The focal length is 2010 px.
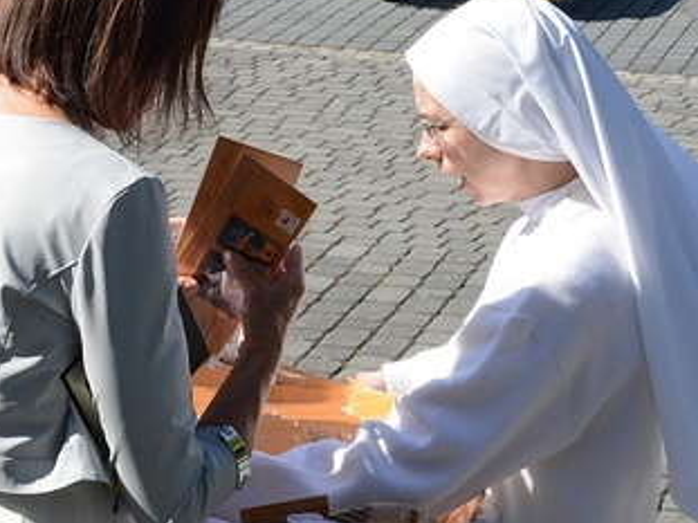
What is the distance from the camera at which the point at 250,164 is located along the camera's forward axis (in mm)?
2930

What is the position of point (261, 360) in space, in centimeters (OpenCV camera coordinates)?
(-13, 14, 290)

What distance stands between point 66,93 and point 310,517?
29.5 inches

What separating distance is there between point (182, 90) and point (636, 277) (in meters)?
0.73

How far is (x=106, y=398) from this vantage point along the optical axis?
2.55 m

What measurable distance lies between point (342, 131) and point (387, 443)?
8.26 m

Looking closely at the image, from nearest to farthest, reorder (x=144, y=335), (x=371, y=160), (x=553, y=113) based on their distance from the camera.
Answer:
(x=144, y=335) < (x=553, y=113) < (x=371, y=160)

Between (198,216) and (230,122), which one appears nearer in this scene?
(198,216)

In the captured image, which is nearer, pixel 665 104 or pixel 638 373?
pixel 638 373

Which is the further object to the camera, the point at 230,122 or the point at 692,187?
the point at 230,122

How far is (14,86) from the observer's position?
8.83ft

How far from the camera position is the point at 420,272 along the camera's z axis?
8.64 m

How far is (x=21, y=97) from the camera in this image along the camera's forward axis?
2.68 metres

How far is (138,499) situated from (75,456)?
0.10m

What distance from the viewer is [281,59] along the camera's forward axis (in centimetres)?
1299

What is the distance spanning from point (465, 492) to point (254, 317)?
41 cm

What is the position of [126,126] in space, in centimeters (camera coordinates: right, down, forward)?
(-30, -18, 271)

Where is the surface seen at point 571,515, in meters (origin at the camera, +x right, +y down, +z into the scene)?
(0.34, 0.39, 3.09)

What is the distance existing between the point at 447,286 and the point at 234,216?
5569 mm

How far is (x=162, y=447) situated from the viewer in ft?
8.45

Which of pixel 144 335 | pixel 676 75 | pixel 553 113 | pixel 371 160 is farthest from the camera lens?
pixel 676 75

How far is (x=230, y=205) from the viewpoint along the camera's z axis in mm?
2927

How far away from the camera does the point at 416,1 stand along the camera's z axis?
15061 millimetres
